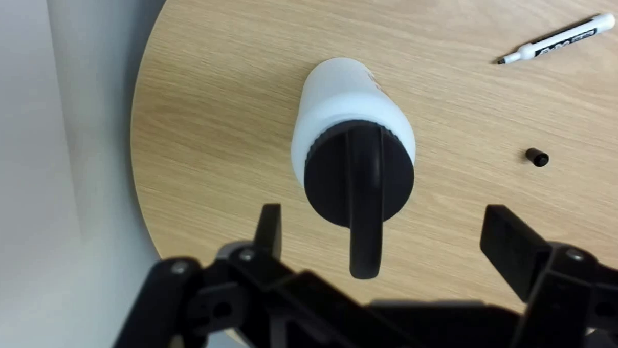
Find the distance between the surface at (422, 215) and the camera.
513mm.
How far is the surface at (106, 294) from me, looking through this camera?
511mm.
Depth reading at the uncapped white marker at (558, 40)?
404mm.
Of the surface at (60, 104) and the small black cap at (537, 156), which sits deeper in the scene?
The small black cap at (537, 156).
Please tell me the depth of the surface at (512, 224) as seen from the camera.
136mm.
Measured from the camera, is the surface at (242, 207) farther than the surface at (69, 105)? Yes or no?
Yes.
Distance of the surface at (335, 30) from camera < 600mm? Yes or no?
Yes.
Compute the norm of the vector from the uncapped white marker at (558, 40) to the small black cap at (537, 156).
133mm.
